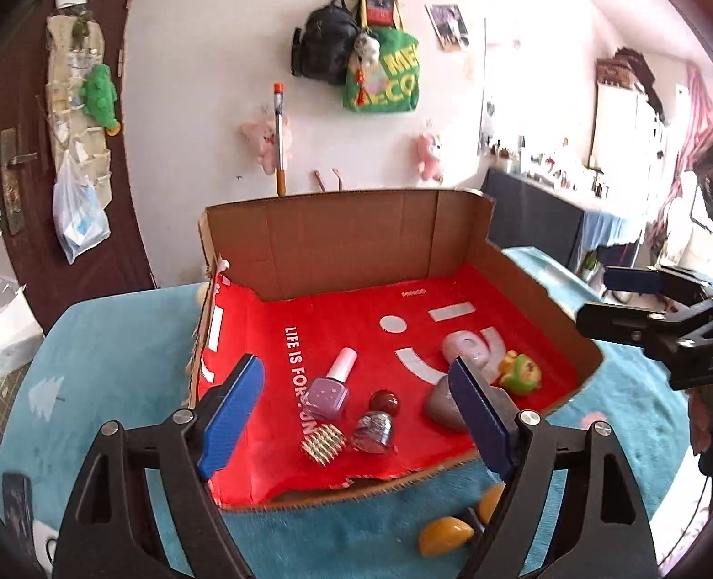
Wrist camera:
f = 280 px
Between point x=190, y=270 and point x=401, y=227, the one that comes first in depth is point x=401, y=227.
Straight-line distance, point x=221, y=160 to point x=394, y=298: 1032 mm.
Out of point x=394, y=298 and point x=398, y=168, the one further from the camera is point x=398, y=168.
Measured in 3D, the distance from point x=190, y=270 to point x=495, y=137 is 1780 mm.
Along the camera's viewing axis, point x=401, y=135 is 1153 mm out.
The estimated depth of point x=495, y=137 from the camera is 1285 mm.
The distance from the camera to point x=221, y=160 is 992 mm.
